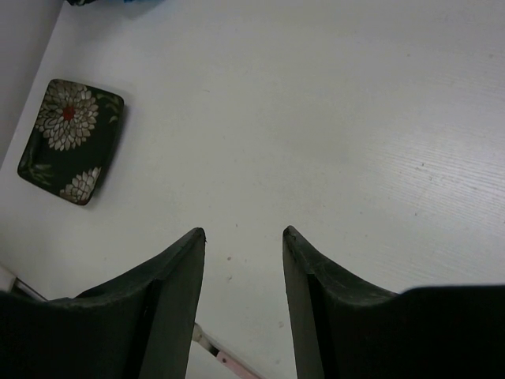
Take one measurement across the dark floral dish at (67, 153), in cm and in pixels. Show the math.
Physical size ≈ 19.1 cm
Edge pixels: (53, 192), (92, 87)
Size in pixels = √((92 - 53)² + (192 - 87)²) = 112 px
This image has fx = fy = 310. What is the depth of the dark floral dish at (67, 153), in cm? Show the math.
Distance = focal length · physical size / size in pixels = 310 · 19.1 / 112 = 52.9 cm
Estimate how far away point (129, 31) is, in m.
0.543
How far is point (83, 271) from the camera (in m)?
0.512
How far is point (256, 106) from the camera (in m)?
0.439
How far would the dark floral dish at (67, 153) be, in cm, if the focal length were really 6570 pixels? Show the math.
Distance = focal length · physical size / size in pixels = 6570 · 19.1 / 112 = 1120.4 cm
